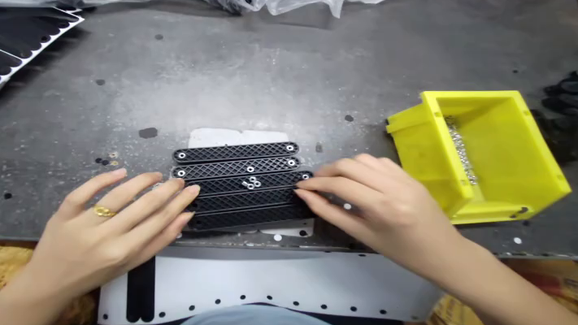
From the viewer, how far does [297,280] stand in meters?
0.371

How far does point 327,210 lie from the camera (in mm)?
243

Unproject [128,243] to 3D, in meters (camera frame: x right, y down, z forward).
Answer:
(-0.115, 0.078, 0.179)

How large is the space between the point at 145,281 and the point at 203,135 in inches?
9.59

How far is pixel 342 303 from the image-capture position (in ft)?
1.240

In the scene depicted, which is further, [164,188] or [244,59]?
[244,59]

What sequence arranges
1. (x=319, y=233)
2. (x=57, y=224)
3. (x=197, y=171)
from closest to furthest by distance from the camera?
(x=57, y=224)
(x=197, y=171)
(x=319, y=233)

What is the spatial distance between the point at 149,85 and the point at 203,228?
23.2 cm

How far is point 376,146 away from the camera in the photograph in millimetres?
362

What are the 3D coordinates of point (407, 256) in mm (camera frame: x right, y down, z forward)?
(79, 84, 218)

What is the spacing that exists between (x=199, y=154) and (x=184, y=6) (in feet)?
0.986

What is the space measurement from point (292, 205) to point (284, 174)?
40mm

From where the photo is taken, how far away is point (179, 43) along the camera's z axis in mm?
304

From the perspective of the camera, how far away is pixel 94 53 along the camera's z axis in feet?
0.871

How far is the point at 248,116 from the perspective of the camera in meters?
0.317

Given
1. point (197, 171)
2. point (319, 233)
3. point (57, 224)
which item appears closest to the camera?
point (57, 224)

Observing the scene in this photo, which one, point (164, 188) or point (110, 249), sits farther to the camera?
point (164, 188)

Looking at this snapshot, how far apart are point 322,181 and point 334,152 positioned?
0.116 meters

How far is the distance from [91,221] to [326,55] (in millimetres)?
382

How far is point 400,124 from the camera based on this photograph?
1.103 ft

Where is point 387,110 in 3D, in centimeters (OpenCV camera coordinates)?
(13.0, -9.5, 37.9)

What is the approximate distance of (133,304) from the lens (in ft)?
1.005

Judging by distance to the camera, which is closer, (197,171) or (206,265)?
(197,171)
